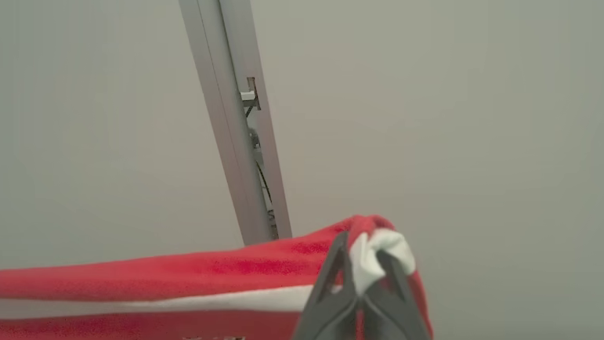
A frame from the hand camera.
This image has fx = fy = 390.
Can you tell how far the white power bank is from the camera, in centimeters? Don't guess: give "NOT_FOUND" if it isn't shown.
NOT_FOUND
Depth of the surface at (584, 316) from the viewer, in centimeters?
47.1 cm.
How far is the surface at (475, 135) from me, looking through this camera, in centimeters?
41.4 cm.
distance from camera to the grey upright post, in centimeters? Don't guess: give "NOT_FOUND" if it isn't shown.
46.3 cm.
